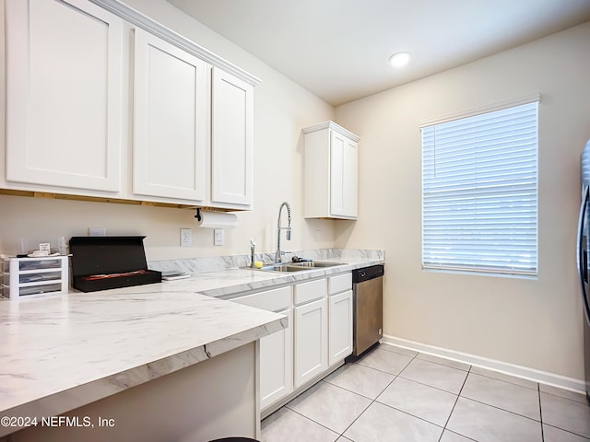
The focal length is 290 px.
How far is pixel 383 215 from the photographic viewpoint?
3199mm

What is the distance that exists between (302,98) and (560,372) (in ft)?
10.7

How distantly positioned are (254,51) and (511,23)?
1988 millimetres

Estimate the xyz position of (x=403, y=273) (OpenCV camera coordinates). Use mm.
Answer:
(1120, 539, 3031)

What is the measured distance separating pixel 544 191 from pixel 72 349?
3033 millimetres

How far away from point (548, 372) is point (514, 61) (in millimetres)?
2539

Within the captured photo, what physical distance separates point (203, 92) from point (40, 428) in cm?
172

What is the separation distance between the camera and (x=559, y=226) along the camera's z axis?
2248mm

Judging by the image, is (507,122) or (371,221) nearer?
(507,122)

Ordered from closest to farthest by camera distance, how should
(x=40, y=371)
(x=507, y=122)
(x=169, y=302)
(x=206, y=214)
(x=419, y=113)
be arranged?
1. (x=40, y=371)
2. (x=169, y=302)
3. (x=206, y=214)
4. (x=507, y=122)
5. (x=419, y=113)

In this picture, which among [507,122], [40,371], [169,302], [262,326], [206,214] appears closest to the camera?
[40,371]

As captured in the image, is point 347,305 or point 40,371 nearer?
point 40,371

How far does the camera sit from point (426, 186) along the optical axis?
293 centimetres

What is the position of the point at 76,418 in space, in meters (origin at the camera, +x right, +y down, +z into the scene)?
(-0.46, 0.41, 0.61)

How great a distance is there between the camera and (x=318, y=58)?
2.64 m

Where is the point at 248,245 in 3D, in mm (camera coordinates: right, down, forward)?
(-399, 210, 2514)

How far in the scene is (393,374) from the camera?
2.41 meters

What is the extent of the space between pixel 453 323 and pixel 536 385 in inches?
26.9

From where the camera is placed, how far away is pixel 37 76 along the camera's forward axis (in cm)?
121

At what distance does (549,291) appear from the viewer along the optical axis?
229cm

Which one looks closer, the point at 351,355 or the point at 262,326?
the point at 262,326

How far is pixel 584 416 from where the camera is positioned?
1849 mm

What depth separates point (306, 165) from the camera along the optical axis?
10.2 ft
